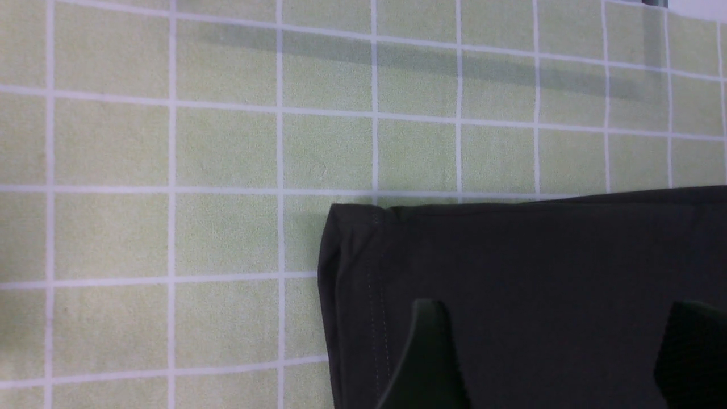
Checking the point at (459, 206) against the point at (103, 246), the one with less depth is the point at (103, 246).
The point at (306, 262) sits 242 millimetres from the camera.
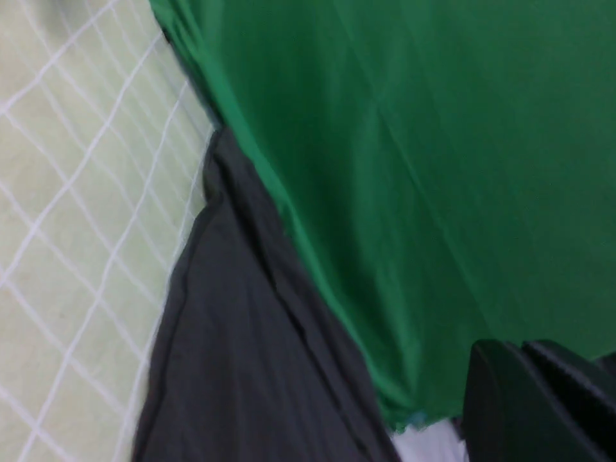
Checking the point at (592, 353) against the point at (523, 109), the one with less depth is the point at (523, 109).
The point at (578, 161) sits 687 millimetres from the camera.
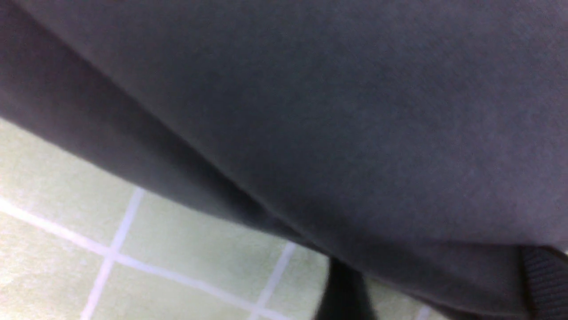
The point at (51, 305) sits 126 millimetres from the camera.
